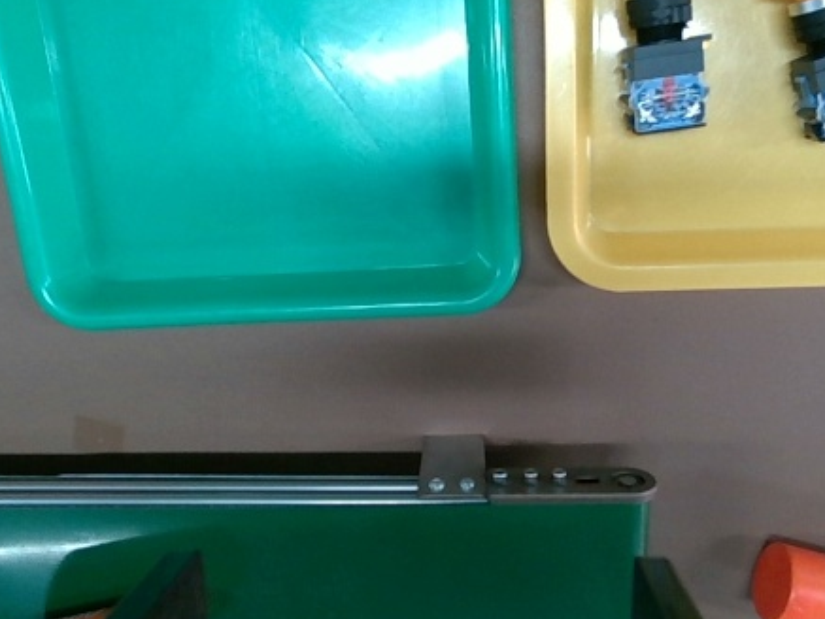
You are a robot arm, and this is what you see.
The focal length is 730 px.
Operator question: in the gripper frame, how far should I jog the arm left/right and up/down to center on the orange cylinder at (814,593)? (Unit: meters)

Right 0.199 m, down 0.122 m.

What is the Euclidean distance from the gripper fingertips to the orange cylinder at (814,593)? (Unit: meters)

0.319 m.

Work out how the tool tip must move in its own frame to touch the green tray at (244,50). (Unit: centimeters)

Left 10.1 cm, up 16.4 cm, forward 21.9 cm.

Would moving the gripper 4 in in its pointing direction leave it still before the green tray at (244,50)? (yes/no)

Yes.

